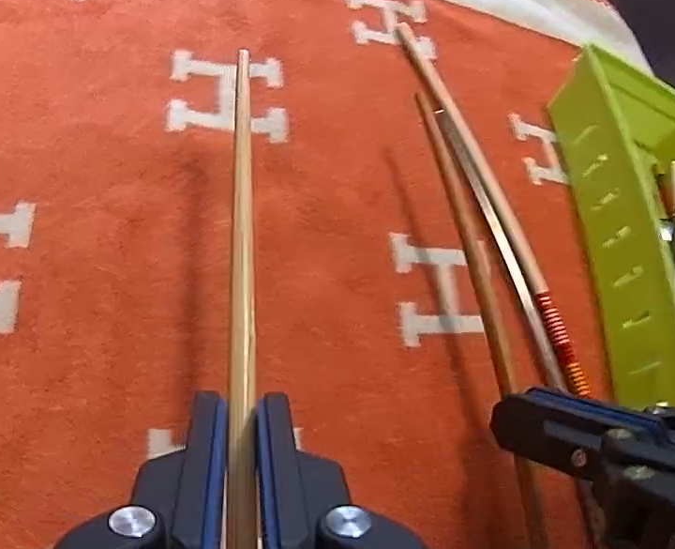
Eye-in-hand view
### Depth-wise, the surface at <442, 112> or the surface at <367, 468>: which comes first?
I'd say the surface at <367, 468>.

### Depth reading at the surface at <645, 221>?
The surface at <645, 221> sits about 23.4 cm away.

### I want to know how far the surface at <433, 492> is from the camera.
The surface at <433, 492> sits about 18.4 cm away.

